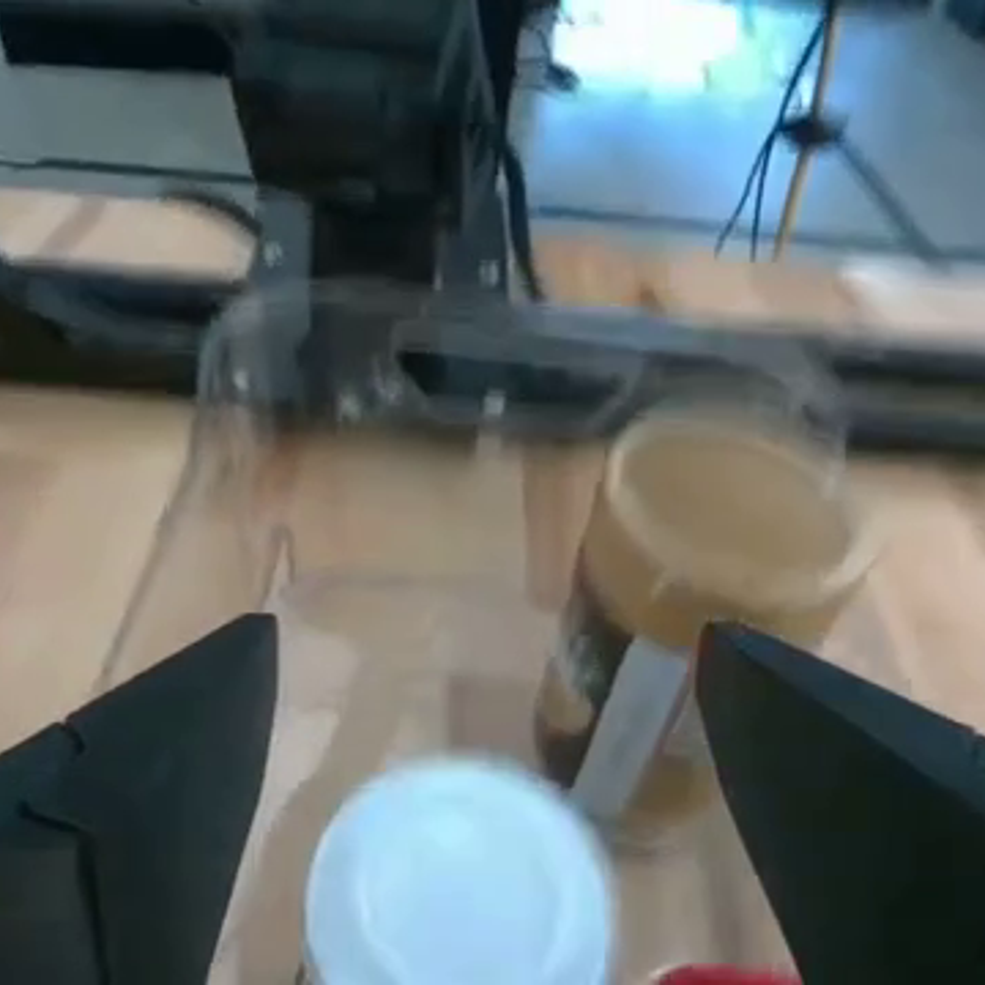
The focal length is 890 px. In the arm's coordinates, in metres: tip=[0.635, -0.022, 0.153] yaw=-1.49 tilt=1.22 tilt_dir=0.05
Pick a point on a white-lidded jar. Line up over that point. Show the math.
White-lidded jar: at (458, 874)
Where the gripper would land: (470, 821)
Offset right in the picture ≈ -0.002 m
Offset up in the picture ≈ -0.008 m
Picture right, in the arm's axes = (cos(yaw), sin(yaw)) = (cos(-1.49), sin(-1.49)) = (0.081, -0.997)
Picture up, in the arm's axes = (-sin(yaw), cos(yaw)) = (0.997, 0.081)
Move = offset right × picture right + offset up × picture up = -0.002 × (0.081, -0.997) + (-0.008) × (0.997, 0.081) = (-0.008, 0.001) m
Goal = tip + move = (0.635, -0.022) + (-0.008, 0.001) = (0.627, -0.021) m
Length of the move = √((-0.008)² + 0.001²) = 0.008 m
Lined up before moving (within 0.02 m)? 0.008 < 0.02, so yes
